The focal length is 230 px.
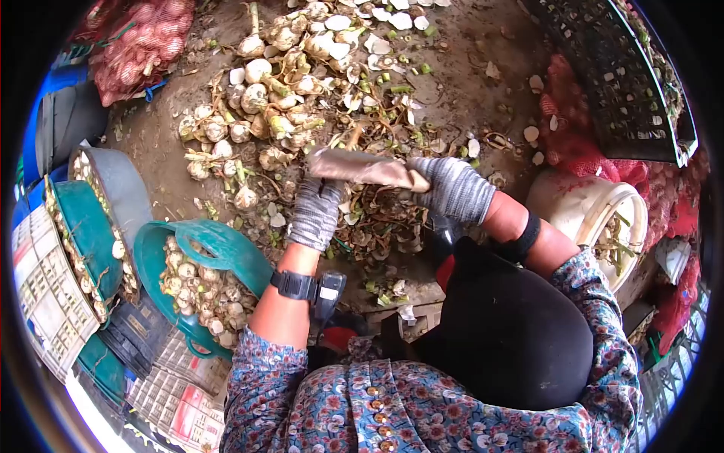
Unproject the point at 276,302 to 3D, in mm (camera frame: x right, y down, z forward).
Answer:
(-117, 96, 285)

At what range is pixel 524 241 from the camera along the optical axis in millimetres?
248

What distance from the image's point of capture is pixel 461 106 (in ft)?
1.27

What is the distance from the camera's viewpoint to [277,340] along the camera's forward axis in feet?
0.89

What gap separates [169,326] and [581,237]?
4.804 ft

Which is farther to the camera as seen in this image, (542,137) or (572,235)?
(542,137)

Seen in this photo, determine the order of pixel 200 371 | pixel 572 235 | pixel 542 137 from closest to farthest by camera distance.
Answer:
pixel 572 235
pixel 542 137
pixel 200 371

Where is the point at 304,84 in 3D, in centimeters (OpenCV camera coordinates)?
(-10.7, -26.2, 34.6)

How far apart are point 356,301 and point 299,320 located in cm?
35.2

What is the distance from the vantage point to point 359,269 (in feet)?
1.93

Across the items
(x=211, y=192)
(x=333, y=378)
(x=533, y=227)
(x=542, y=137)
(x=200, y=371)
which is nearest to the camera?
(x=333, y=378)

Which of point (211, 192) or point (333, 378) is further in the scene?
point (211, 192)

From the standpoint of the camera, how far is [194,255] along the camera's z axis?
0.32 meters

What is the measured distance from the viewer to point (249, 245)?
51.9 cm

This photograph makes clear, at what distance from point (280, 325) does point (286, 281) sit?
60 mm

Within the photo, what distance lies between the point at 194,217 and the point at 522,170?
88.0 centimetres

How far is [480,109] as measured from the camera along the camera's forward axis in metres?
0.39

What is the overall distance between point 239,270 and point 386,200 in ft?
1.05

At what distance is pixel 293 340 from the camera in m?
0.29

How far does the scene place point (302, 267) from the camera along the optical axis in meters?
0.31

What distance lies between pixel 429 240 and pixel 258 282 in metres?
0.37

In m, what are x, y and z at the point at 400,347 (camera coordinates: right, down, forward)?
(0.053, 0.168, 0.303)
